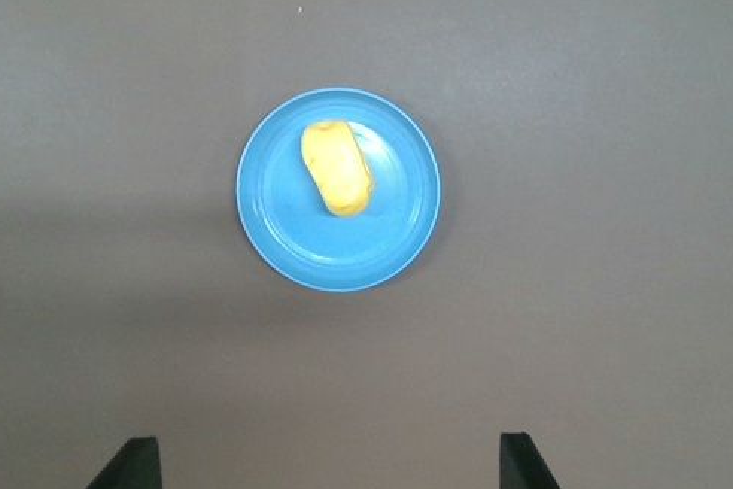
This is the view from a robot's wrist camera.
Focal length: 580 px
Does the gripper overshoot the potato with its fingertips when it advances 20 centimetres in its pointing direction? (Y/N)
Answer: N
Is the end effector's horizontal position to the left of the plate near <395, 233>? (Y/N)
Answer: Y
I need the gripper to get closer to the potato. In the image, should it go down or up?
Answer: up
